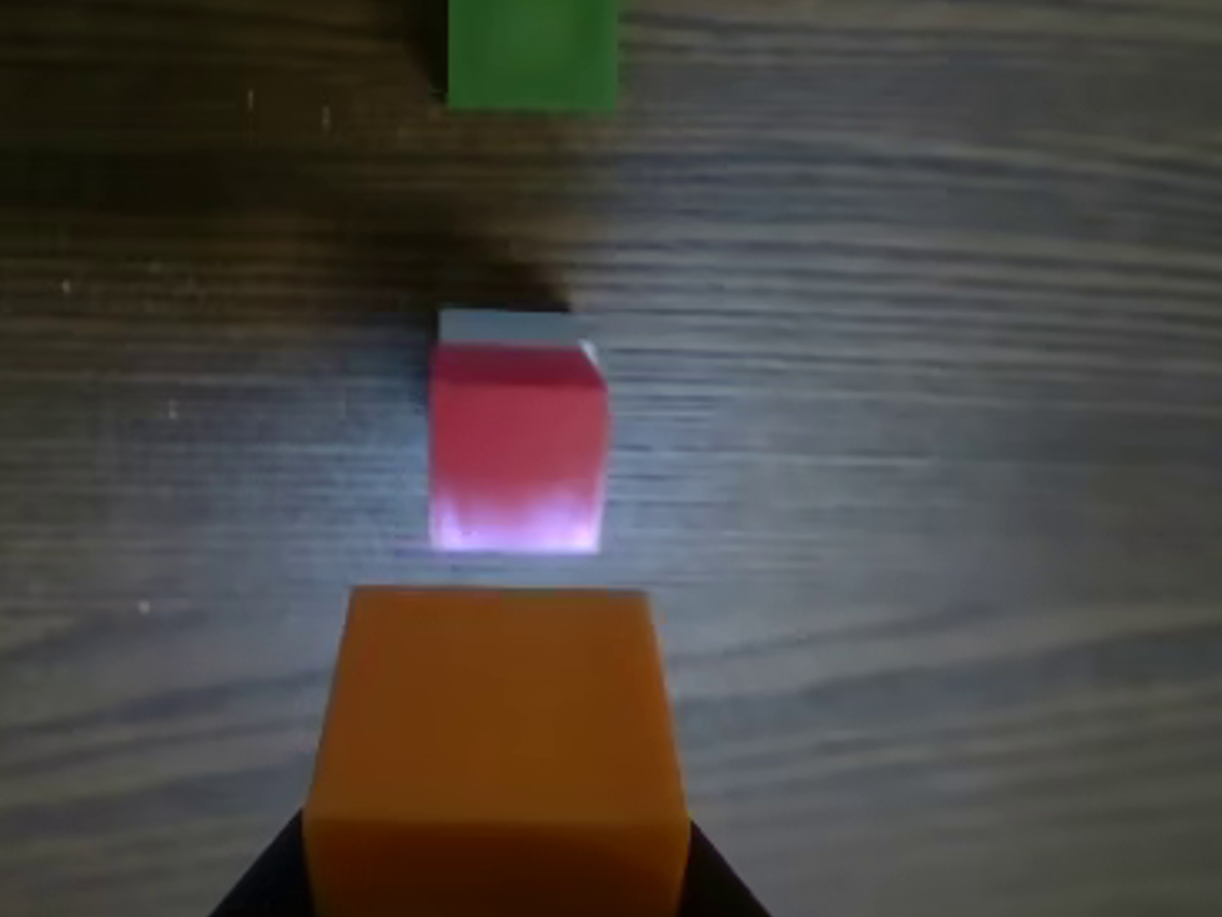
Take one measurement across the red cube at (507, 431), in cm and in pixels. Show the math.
True size ≈ 2.6 cm
Opposite edges: (430, 431), (612, 431)
Apparent size = 612 - 430 = 182 px
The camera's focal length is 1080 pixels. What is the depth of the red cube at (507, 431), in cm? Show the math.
Distance from the camera = focal length · true size / apparent size = 1080 · 2.6 / 182 = 15.4 cm
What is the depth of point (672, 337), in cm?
20.4
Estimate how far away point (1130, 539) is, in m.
0.223
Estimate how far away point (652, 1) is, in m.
0.184
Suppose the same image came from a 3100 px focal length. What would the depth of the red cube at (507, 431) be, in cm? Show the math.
Distance from the camera = focal length · true size / apparent size = 3100 · 2.6 / 182 = 44.3 cm
